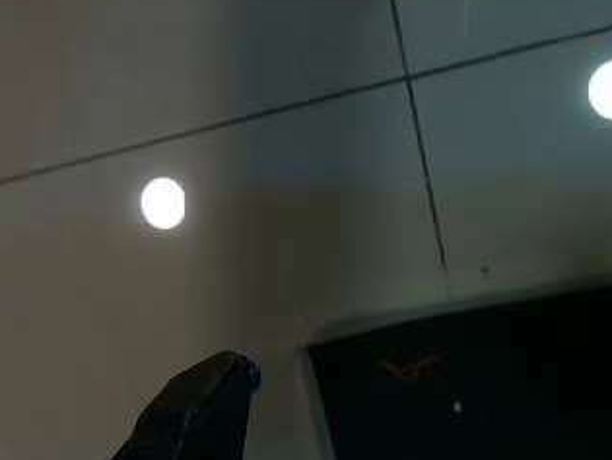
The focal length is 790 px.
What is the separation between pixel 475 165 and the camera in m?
0.683

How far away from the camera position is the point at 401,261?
70.8cm

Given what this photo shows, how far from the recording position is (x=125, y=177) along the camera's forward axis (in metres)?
0.827

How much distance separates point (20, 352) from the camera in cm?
88.2

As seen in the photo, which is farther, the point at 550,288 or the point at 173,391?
the point at 550,288

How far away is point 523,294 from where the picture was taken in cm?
66.1

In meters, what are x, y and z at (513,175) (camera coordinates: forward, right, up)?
(0.670, 0.179, 0.047)

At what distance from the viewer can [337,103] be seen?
2.382 ft

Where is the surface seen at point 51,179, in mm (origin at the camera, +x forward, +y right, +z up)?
(862, -266, 53)

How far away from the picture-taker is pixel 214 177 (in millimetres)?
783

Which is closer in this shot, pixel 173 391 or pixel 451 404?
pixel 173 391

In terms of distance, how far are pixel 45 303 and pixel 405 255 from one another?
0.404 m

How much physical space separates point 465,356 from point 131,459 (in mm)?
609

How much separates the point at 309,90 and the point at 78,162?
0.271 m

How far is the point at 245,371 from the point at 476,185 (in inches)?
23.54

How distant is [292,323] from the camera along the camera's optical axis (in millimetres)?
753

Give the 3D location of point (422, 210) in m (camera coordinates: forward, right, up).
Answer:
(0.702, 0.104, 0.017)

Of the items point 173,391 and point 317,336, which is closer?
point 173,391

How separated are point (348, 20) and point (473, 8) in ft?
0.376

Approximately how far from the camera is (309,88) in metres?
0.735

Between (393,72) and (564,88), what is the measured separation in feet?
0.493
